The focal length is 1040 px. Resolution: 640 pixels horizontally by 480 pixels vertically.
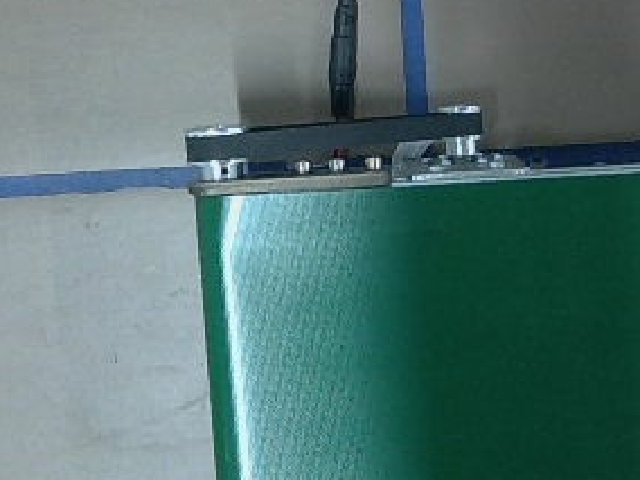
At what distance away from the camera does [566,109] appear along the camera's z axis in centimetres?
47.4

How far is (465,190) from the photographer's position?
1.354 ft

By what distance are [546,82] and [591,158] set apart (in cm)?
4.1

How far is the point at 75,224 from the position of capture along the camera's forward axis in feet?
1.64

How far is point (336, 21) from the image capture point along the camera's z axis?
46.8 cm

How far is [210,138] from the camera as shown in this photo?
41.7 cm

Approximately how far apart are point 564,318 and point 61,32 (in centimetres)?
26.0

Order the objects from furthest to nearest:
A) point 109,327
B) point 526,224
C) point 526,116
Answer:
point 109,327
point 526,116
point 526,224

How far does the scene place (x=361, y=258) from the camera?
420mm

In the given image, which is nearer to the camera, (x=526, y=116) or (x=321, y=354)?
(x=321, y=354)

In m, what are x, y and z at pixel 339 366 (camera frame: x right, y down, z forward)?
(0.008, 0.050, 0.428)

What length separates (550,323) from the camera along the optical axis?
1.376 ft

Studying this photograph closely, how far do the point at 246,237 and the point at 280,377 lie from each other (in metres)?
0.06

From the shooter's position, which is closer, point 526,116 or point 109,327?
point 526,116

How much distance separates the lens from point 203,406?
20.17 inches

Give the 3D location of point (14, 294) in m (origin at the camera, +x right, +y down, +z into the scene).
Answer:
(-0.145, 0.025, 0.508)

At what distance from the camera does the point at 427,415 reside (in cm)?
43.0

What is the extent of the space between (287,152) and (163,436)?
0.17 meters

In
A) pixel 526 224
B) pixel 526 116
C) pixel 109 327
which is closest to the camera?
pixel 526 224

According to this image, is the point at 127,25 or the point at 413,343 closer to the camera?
the point at 413,343

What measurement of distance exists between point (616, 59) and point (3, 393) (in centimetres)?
33.0

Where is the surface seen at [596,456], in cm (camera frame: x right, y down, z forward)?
(11.1, 8.7, 42.8)

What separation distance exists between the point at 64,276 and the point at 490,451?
21.5cm
